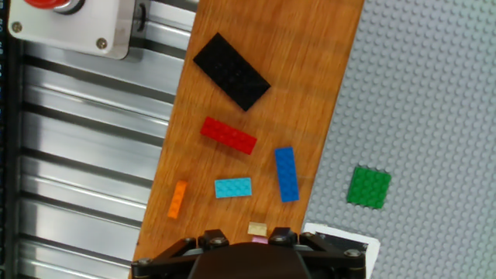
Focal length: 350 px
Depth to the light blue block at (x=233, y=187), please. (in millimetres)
312 mm

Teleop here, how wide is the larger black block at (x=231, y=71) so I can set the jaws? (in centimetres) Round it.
3 cm

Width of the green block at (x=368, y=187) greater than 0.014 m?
yes

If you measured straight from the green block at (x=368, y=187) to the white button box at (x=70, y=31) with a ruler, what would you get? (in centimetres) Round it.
26 cm

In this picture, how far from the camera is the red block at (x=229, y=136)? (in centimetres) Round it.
30 cm

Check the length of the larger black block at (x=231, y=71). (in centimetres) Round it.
6 cm

